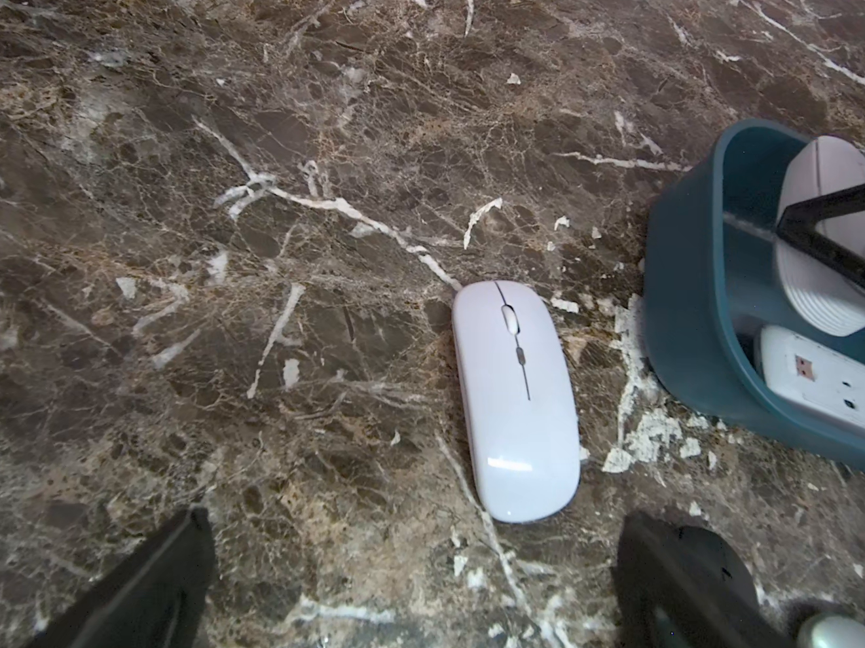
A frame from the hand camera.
Which direction, left or right, aligns the end effector with the upturned white mouse near x=838, y=393? -> Right.
The upturned white mouse near x=838, y=393 — how far ahead of the fingertips along the approach axis? -> About 14 centimetres.
